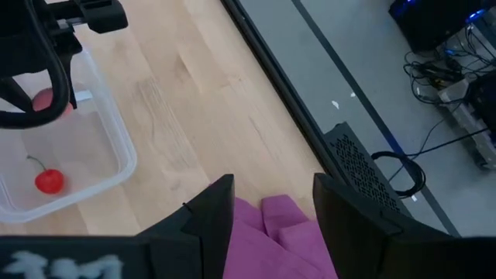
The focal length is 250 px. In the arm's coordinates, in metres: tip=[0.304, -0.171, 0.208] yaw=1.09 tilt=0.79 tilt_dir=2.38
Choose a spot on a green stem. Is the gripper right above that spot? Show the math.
Green stem: at (29, 157)
Spot straight below the gripper: (209, 223)
Error right in the picture ~ -0.201 m
Error up in the picture ~ 0.062 m
Picture right, in the arm's axes = (cos(yaw), sin(yaw)) = (cos(1.09), sin(1.09)) = (0.462, 0.887)
Picture up, in the arm's axes = (-sin(yaw), cos(yaw)) = (-0.887, 0.462)
Move = error right * picture right + error up * picture up = -0.201 * (0.462, 0.887) + 0.062 * (-0.887, 0.462) = (-0.148, -0.150) m
Target = tip + move = (0.304, -0.171) + (-0.148, -0.150) = (0.156, -0.321) m
Length of the move = sqrt((-0.148)**2 + (-0.150)**2) = 0.211 m
Lined up (within 0.02 m)? 0.211 >= 0.02, so no
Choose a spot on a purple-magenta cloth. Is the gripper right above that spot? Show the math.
Purple-magenta cloth: at (284, 253)
Spot straight below the gripper: (209, 223)
Error right in the picture ~ 0.080 m
Error up in the picture ~ -0.033 m
Picture right, in the arm's axes = (cos(yaw), sin(yaw)) = (cos(1.09), sin(1.09)) = (0.462, 0.887)
Picture up, in the arm's axes = (-sin(yaw), cos(yaw)) = (-0.887, 0.462)
Move = error right * picture right + error up * picture up = 0.080 * (0.462, 0.887) + (-0.033) * (-0.887, 0.462) = (0.066, 0.056) m
Target = tip + move = (0.304, -0.171) + (0.066, 0.056) = (0.370, -0.115) m
Length of the move = sqrt(0.066**2 + 0.056**2) = 0.087 m
Lined up (within 0.02 m)? 0.087 >= 0.02, so no
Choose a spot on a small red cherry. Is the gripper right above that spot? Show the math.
Small red cherry: at (49, 180)
Spot straight below the gripper: (209, 223)
Error right in the picture ~ -0.168 m
Error up in the picture ~ 0.035 m
Picture right, in the arm's axes = (cos(yaw), sin(yaw)) = (cos(1.09), sin(1.09)) = (0.462, 0.887)
Picture up, in the arm's axes = (-sin(yaw), cos(yaw)) = (-0.887, 0.462)
Move = error right * picture right + error up * picture up = -0.168 * (0.462, 0.887) + 0.035 * (-0.887, 0.462) = (-0.109, -0.133) m
Target = tip + move = (0.304, -0.171) + (-0.109, -0.133) = (0.195, -0.304) m
Length of the move = sqrt((-0.109)**2 + (-0.133)**2) = 0.172 m
Lined up (within 0.02 m)? 0.172 >= 0.02, so no
